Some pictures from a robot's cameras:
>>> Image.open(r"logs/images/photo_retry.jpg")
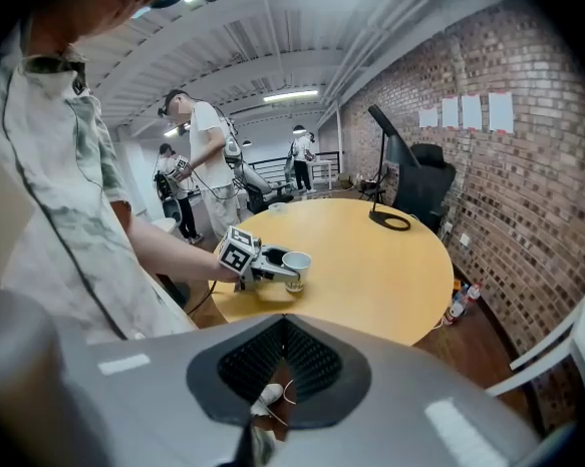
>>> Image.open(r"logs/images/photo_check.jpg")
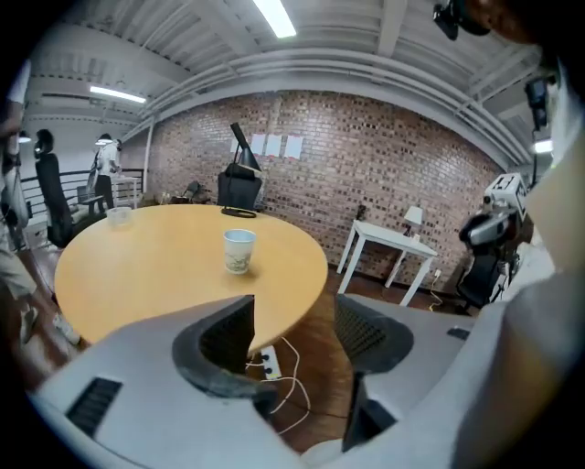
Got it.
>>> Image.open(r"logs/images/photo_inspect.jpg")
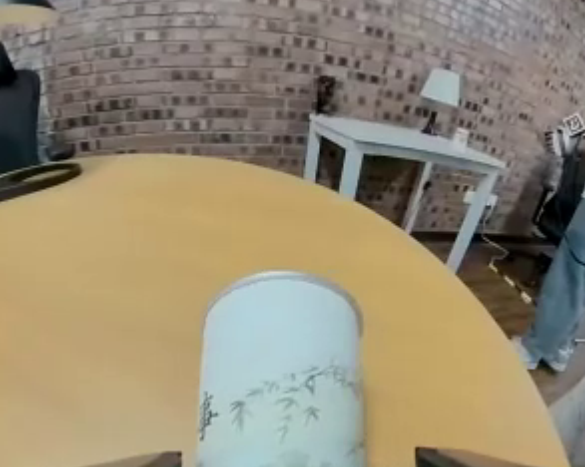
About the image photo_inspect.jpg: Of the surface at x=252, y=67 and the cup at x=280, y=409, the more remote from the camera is the surface at x=252, y=67.
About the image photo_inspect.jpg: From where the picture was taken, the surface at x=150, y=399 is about thirteen centimetres away.
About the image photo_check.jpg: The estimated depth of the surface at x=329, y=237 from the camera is one hundred seventy-nine centimetres.
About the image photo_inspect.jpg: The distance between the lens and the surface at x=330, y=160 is one hundred seventy-three centimetres.
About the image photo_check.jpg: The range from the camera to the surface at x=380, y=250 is one hundred sixty-three centimetres.
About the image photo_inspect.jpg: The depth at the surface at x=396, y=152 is one hundred sixteen centimetres.
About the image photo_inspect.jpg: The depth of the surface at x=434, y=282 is twenty-six centimetres.
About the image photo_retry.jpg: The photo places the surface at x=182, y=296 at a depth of one hundred twenty-four centimetres.
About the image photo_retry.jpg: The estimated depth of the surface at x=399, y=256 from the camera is forty-five centimetres.
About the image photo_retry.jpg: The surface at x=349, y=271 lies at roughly forty-three centimetres from the camera.
